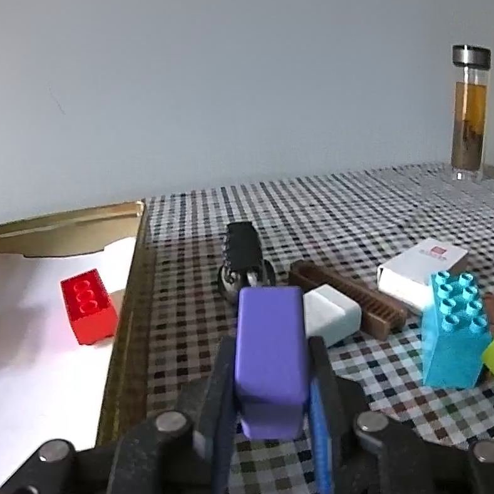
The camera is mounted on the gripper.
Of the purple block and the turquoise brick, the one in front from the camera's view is the purple block.
